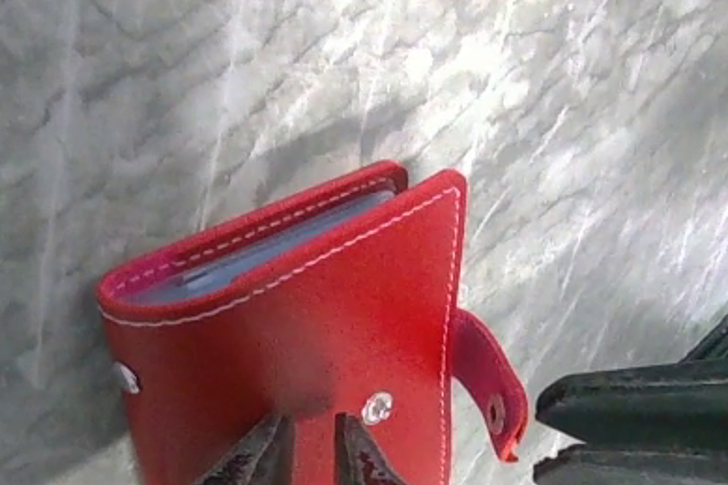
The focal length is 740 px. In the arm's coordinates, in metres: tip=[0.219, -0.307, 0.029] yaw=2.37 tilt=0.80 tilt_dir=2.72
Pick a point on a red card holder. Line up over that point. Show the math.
Red card holder: pixel (347, 324)
Where the gripper would land: (265, 376)
Error right in the picture ≈ 0.007 m
Error up in the picture ≈ 0.020 m
Picture right, in the arm's axes = (cos(yaw), sin(yaw)) = (cos(2.37), sin(2.37)) = (-0.717, 0.697)
Picture up, in the arm's axes = (-sin(yaw), cos(yaw)) = (-0.697, -0.717)
Move = error right * picture right + error up * picture up = 0.007 * (-0.717, 0.697) + 0.020 * (-0.697, -0.717) = (-0.019, -0.009) m
Target = tip + move = (0.219, -0.307) + (-0.019, -0.009) = (0.200, -0.316) m
Length of the move = sqrt((-0.019)^2 + (-0.009)^2) = 0.021 m
Lined up already (within 0.02 m)? 0.021 >= 0.02, so no
